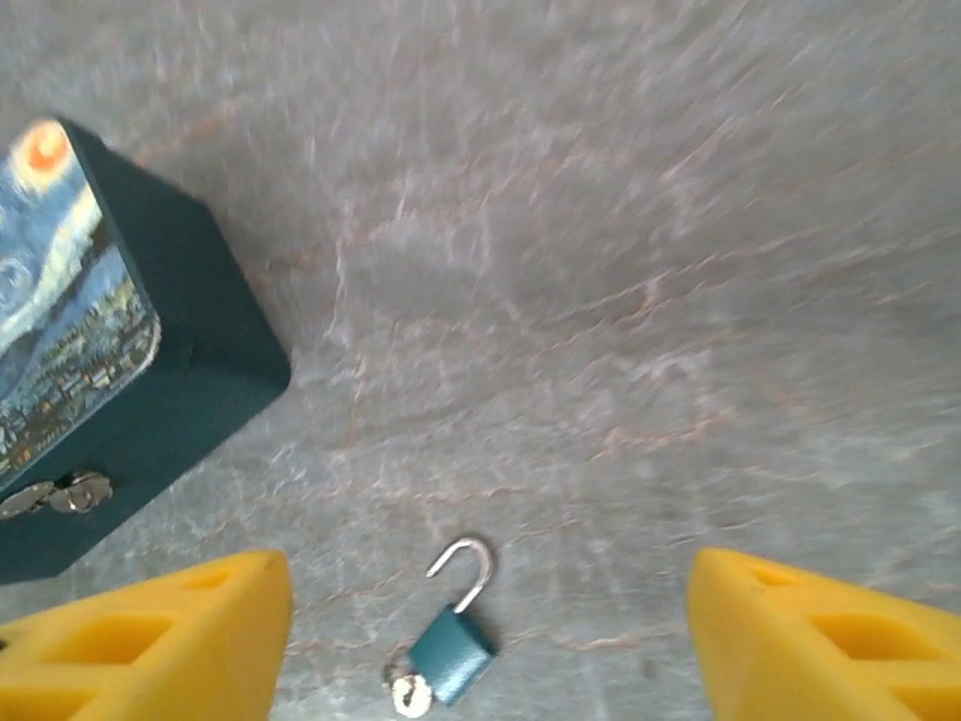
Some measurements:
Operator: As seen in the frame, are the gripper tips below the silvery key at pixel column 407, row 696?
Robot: No.
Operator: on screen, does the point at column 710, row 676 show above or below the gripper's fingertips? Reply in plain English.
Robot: In the image, the point at column 710, row 676 is below the gripper's fingertips.
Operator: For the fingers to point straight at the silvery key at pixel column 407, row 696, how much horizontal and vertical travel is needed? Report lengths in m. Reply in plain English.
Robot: Lining the jaws up with the silvery key at pixel column 407, row 696 requires a translation of 0.030 metres left and 0.137 metres down.
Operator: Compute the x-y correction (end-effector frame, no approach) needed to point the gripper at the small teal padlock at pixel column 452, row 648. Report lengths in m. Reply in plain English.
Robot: For the TCP to aim directly at the small teal padlock at pixel column 452, row 648, the required in-plane correction is 0.012 metres left and 0.110 metres down.
